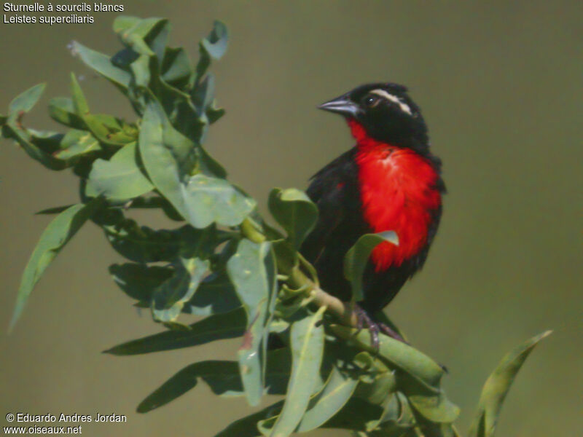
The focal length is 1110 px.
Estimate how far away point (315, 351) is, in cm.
30.6
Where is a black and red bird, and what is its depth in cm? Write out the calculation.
Position in the image: (377, 197)
Edge pixels: (373, 341), (388, 83)
Size in pixels = sqrt((388 - 373)^2 + (341 - 83)^2) = 258 px
Physical size ≈ 11.2 cm
Depth = focal length * physical size / size in pixels = 1110 * 11.2 / 258 = 48.2 cm
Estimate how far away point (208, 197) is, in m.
0.291
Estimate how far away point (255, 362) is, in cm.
29.1
